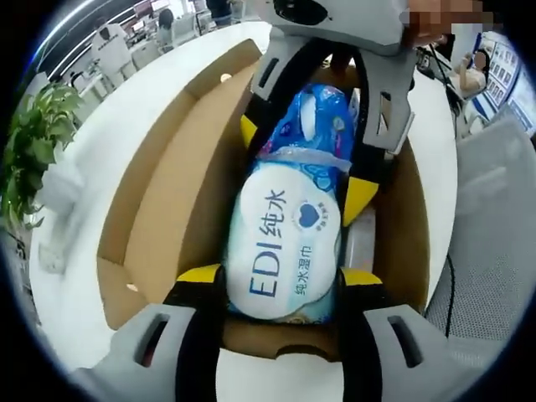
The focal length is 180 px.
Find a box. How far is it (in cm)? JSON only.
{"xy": [166, 225], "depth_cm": 10.9}
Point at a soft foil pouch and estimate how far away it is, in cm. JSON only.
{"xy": [281, 259], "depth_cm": 10.9}
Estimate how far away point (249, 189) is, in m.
0.129
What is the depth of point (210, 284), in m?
0.082
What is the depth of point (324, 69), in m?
0.185
